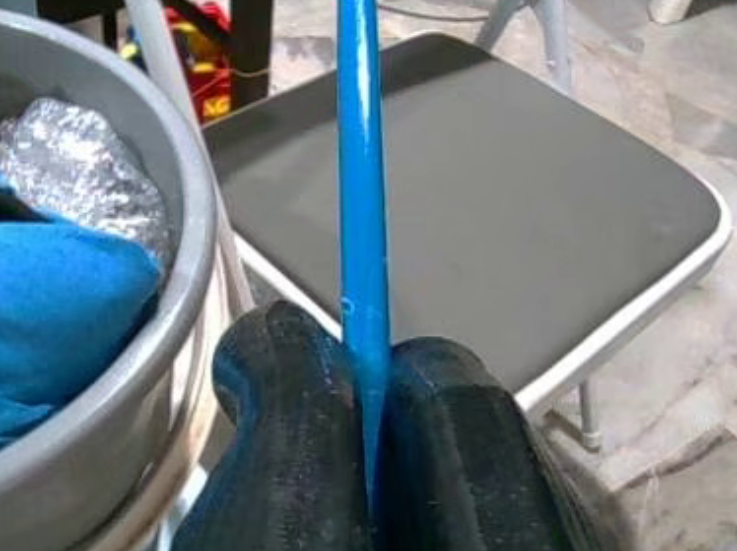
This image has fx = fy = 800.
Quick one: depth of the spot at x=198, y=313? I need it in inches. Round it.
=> approx. 14 in
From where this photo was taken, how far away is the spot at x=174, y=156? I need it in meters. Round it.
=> approx. 0.42 m
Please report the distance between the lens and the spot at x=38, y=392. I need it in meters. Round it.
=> approx. 0.30 m
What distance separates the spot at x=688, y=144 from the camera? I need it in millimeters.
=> approx. 1515 mm
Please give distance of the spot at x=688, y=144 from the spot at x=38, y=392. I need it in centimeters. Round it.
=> approx. 144 cm
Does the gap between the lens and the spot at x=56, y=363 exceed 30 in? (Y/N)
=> N
